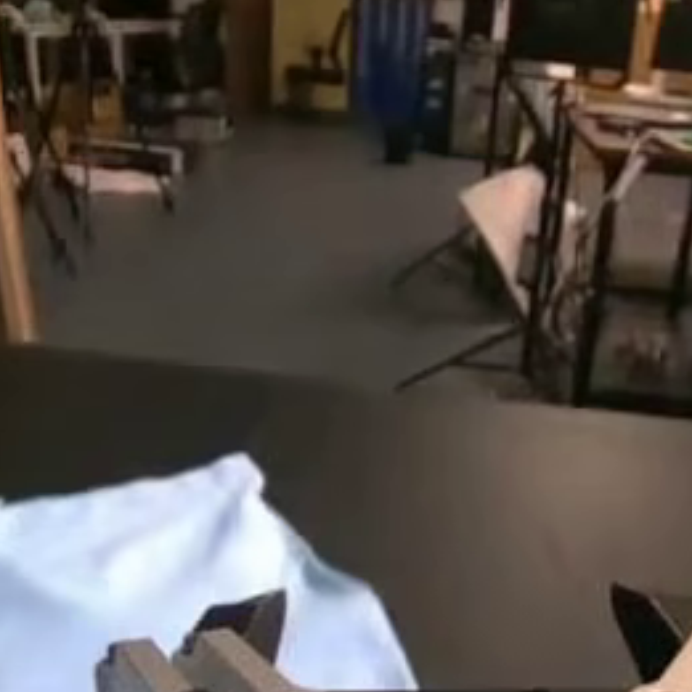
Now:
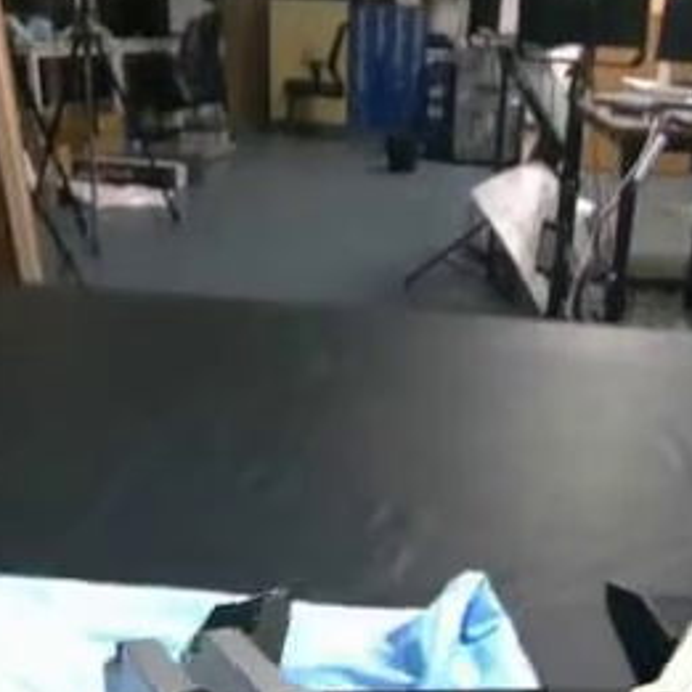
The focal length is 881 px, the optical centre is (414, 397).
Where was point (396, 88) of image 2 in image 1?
[397, 77]
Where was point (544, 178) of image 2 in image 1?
[532, 187]
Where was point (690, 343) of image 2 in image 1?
[600, 427]
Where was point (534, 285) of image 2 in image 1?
[516, 292]
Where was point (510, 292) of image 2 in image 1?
[495, 293]
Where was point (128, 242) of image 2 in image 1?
[121, 230]
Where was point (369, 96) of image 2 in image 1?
[370, 84]
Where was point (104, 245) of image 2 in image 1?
[97, 231]
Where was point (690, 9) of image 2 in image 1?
[685, 19]
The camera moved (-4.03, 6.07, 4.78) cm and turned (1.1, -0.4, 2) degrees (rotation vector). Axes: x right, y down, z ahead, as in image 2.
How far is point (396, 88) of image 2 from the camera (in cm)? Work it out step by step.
In image 1: (397, 77)
Lens distortion: small
Without the rotation = (397, 77) rotated by (-1.1, 0.4, -2) degrees = (392, 97)
Disparity in y = 97 - 88 = 9 px, too small to triangulate
Depth: about 702.8 cm
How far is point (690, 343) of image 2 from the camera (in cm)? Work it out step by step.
In image 1: (600, 427)
Lens distortion: small
Without the rotation = (600, 427) rotated by (-1.1, 0.4, -2) degrees = (608, 437)
Disparity in y = 437 - 343 = 94 px
Pixels from centre = 437 - 397 = 40 px
Depth = (focal length * move down - pixels from centre * move ahead) / disparity = (881 * 6.07 - 40 * 4.78) / 94 = (5347.67 - 191.2) / 94 = 5156.47 / 94 = 54.9 cm
